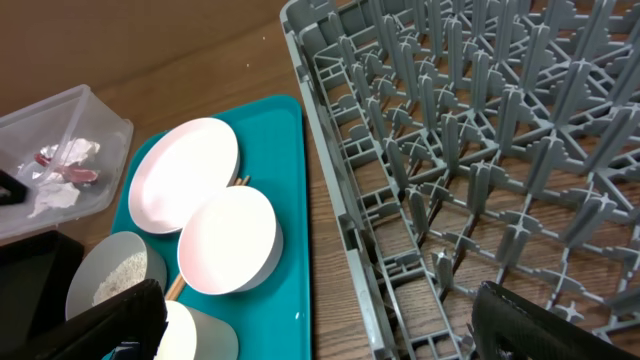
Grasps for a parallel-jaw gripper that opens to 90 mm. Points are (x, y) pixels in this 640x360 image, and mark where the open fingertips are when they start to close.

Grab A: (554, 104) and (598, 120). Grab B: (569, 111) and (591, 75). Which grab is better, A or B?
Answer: B

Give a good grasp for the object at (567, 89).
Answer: [[549, 83], [589, 98]]

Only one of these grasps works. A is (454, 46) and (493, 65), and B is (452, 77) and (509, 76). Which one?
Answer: B

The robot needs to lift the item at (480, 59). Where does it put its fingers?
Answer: [[464, 59], [495, 95]]

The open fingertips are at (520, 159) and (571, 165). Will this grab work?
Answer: Yes

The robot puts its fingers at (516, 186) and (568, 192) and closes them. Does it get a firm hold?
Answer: No

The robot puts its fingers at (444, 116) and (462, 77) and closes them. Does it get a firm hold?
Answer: No

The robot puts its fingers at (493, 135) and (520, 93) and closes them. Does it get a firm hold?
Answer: Yes

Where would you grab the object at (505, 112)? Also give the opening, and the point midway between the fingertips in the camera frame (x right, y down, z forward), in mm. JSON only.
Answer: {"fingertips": [[489, 99], [526, 130]], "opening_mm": 45, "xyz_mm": [166, -56, 281]}

